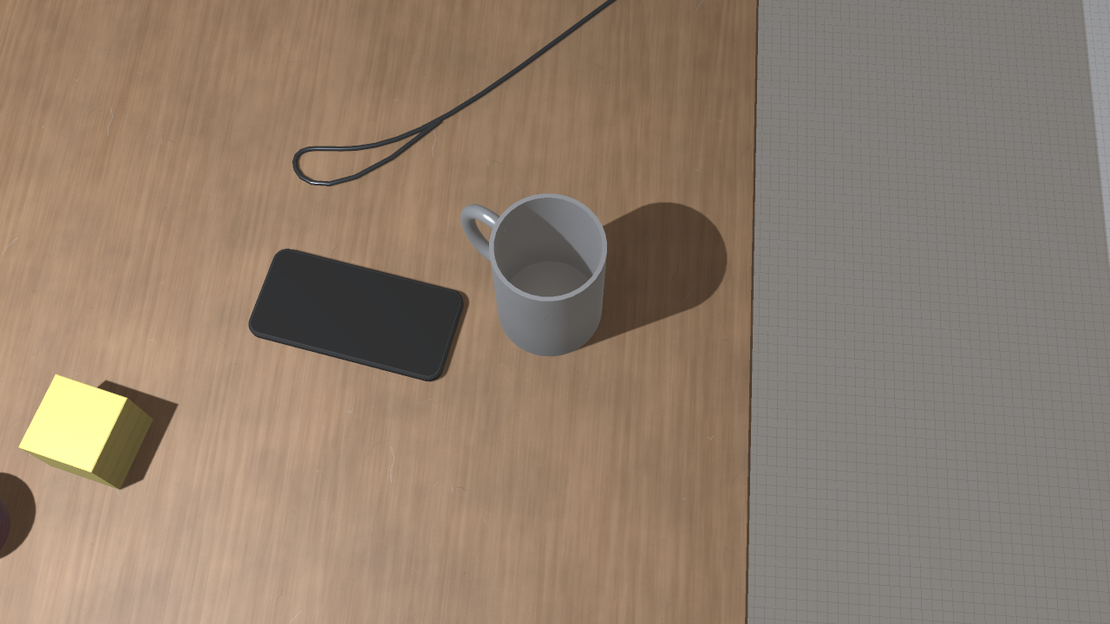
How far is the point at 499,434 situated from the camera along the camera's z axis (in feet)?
2.642

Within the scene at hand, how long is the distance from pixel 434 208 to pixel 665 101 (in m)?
0.197

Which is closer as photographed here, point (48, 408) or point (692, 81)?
point (48, 408)

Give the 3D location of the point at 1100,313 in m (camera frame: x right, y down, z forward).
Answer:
(0.726, 0.002, 1.552)

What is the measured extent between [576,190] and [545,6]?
16.6cm

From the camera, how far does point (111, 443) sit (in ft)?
2.492

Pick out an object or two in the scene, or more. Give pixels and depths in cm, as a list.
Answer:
- mug [544, 264]: 84.7 cm
- block [87, 432]: 75.4 cm

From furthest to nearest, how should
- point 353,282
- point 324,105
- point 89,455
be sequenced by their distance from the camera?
point 324,105 > point 353,282 > point 89,455

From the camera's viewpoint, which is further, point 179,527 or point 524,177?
point 524,177

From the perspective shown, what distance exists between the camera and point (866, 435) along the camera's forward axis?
4.902ft

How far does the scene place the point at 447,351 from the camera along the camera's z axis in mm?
820

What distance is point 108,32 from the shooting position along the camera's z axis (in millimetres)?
925

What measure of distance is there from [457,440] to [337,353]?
0.105m

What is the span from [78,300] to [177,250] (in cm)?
7.8

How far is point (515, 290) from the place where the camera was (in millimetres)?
729

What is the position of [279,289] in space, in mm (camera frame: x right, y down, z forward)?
(-198, -16, 836)

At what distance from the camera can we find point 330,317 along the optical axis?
828 mm

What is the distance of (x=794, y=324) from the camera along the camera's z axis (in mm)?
1549
